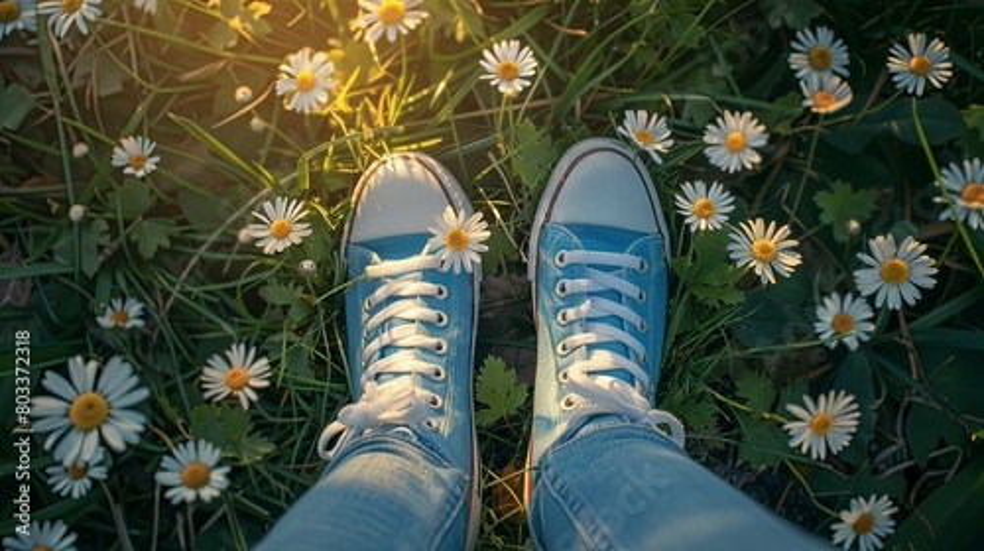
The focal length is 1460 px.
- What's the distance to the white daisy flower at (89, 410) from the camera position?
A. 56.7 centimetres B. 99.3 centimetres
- B. 99.3 centimetres
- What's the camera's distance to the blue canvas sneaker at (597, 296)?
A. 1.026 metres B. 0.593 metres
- A. 1.026 metres
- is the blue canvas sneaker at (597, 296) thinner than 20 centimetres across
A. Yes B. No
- A. Yes
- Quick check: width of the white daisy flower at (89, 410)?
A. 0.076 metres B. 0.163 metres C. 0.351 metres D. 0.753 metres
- A. 0.076 metres
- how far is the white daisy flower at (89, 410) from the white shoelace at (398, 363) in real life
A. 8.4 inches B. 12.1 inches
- A. 8.4 inches
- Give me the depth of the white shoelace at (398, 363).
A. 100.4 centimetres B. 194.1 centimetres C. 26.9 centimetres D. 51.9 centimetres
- A. 100.4 centimetres
